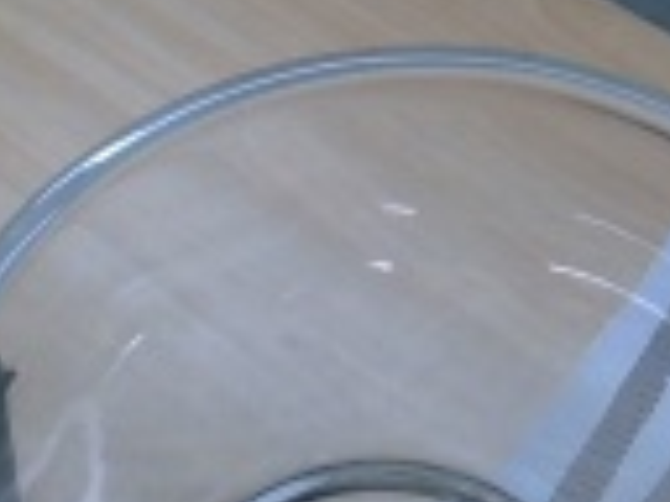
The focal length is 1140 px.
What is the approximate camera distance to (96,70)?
1.253 ft

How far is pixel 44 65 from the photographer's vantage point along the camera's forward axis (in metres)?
0.381

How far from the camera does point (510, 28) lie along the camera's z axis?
0.402 meters

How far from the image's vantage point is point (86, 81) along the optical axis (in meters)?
0.379
